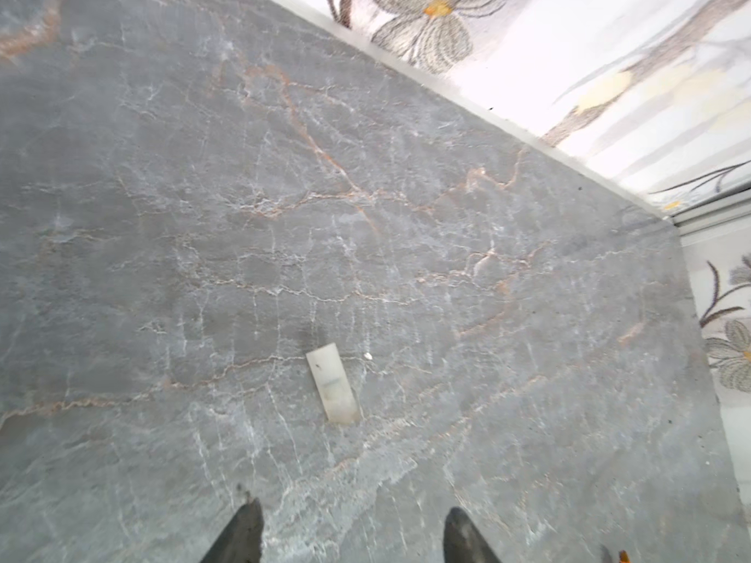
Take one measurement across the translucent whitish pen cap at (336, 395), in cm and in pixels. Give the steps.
Actual size ≈ 3.9 cm
Endpoints: (319, 348), (347, 423)
Size in pixels = √((347 - 319)² + (423 - 348)²) = 80 px
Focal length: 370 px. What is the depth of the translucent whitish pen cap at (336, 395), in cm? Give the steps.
Distance = focal length · actual size / size in pixels = 370 · 3.9 / 80 = 18.0 cm
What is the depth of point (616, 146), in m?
0.437
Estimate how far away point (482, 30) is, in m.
0.289
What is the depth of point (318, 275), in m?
0.194
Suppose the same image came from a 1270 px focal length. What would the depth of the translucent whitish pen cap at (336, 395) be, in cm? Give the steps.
Distance = focal length · actual size / size in pixels = 1270 · 3.9 / 80 = 61.9 cm
